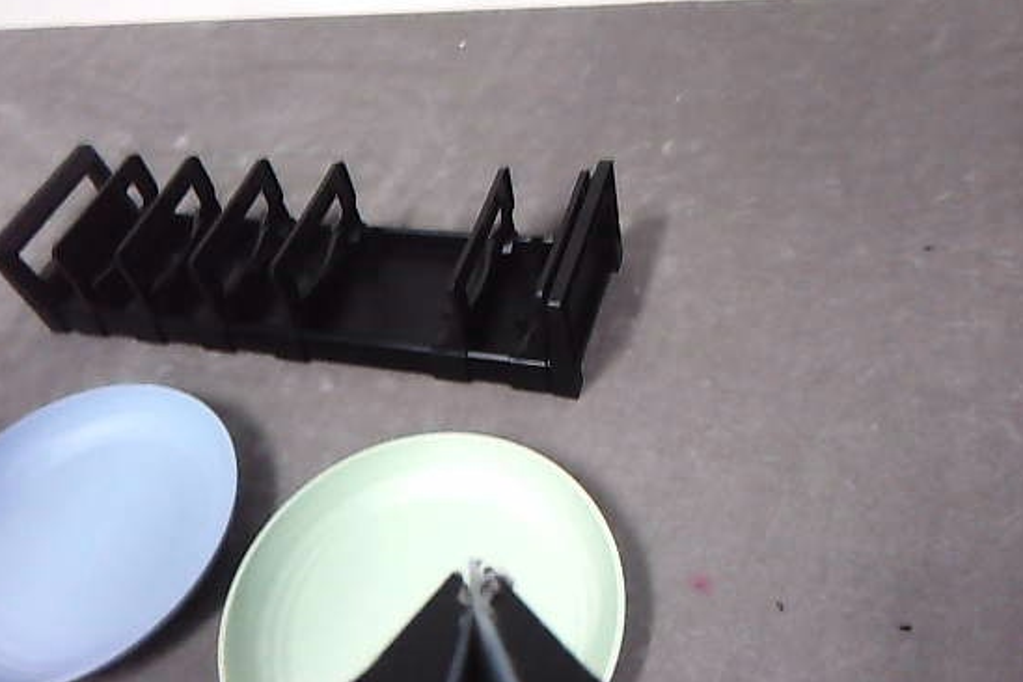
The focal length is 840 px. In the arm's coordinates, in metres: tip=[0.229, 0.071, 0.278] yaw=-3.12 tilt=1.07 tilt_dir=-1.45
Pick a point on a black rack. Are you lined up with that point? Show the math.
Black rack: pixel (491, 302)
Spot straight below the gripper: below the picture
Error right in the picture ≈ -0.038 m
Error up in the picture ≈ 0.337 m
Picture right, in the arm's axes = (cos(yaw), sin(yaw)) = (cos(-3.12), sin(-3.12)) = (-1.000, -0.022)
Picture up, in the arm's axes = (-sin(yaw), cos(yaw)) = (0.022, -1.000)
Move = error right · picture right + error up · picture up = -0.038 · (-1.000, -0.022) + 0.337 · (0.022, -1.000) = (0.045, -0.336) m
Target = tip + move = (0.229, 0.071) + (0.045, -0.336) = (0.274, -0.265) m
Distance to move = √(0.045² + (-0.336)²) = 0.339 m
Lined up (within 0.02 m)? 0.339 ≥ 0.02, so no
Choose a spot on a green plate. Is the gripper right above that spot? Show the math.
Green plate: pixel (362, 545)
Spot straight below the gripper: below the picture
Error right in the picture ≈ -0.112 m
Error up in the picture ≈ 0.177 m
Picture right, in the arm's axes = (cos(yaw), sin(yaw)) = (cos(-3.12), sin(-3.12)) = (-1.000, -0.022)
Picture up, in the arm's axes = (-sin(yaw), cos(yaw)) = (0.022, -1.000)
Move = error right · picture right + error up · picture up = -0.112 · (-1.000, -0.022) + 0.177 · (0.022, -1.000) = (0.116, -0.175) m
Target = tip + move = (0.229, 0.071) + (0.116, -0.175) = (0.345, -0.104) m
Distance to move = √(0.116² + (-0.175)²) = 0.210 m
Lined up (within 0.02 m)? 0.210 ≥ 0.02, so no
